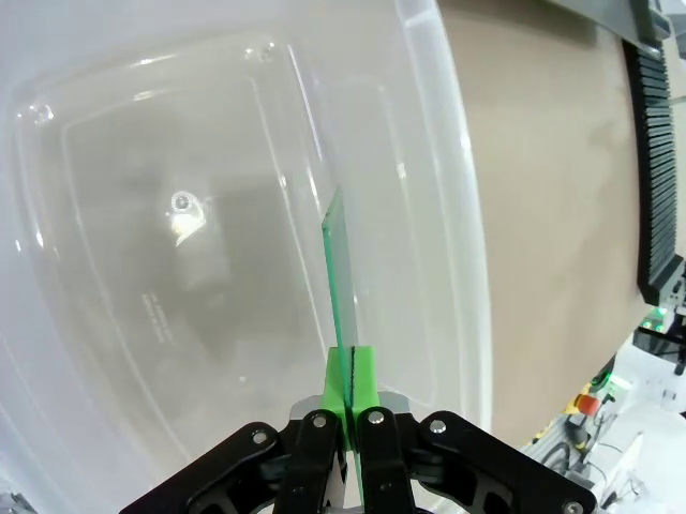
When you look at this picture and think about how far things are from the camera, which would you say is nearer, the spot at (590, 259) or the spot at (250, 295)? the spot at (250, 295)
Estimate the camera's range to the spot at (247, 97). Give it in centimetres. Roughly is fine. 20 centimetres
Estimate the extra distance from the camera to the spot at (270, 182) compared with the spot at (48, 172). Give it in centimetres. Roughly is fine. 6 centimetres
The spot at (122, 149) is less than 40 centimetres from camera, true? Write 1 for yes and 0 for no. 1
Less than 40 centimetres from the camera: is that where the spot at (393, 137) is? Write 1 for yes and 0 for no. 1
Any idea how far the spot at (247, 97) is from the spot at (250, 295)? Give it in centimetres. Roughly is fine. 12 centimetres
